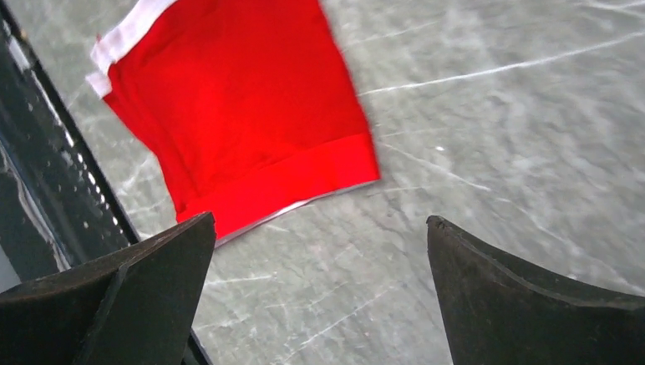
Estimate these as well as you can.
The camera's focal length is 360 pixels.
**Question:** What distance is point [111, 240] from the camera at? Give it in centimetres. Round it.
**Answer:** The depth of point [111, 240] is 32 centimetres.

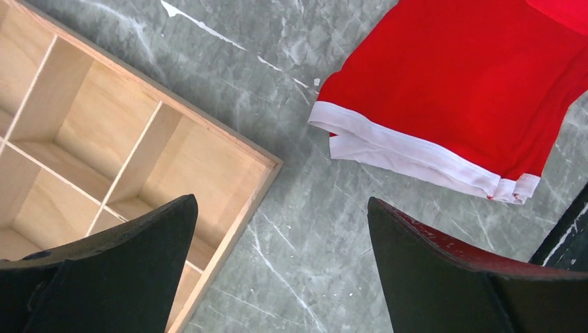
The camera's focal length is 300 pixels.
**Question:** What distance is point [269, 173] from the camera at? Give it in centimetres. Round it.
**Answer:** The depth of point [269, 173] is 25 centimetres.

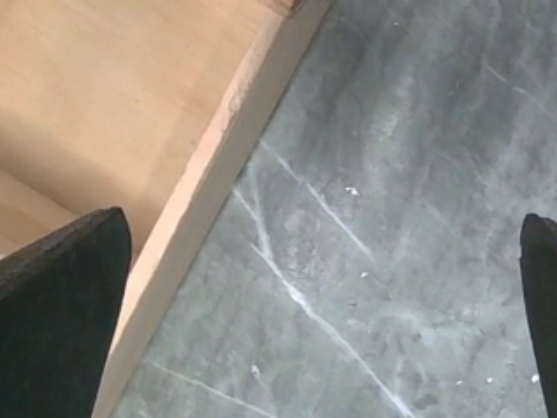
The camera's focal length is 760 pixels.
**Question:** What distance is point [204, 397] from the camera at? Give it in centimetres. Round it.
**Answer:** The depth of point [204, 397] is 29 centimetres.

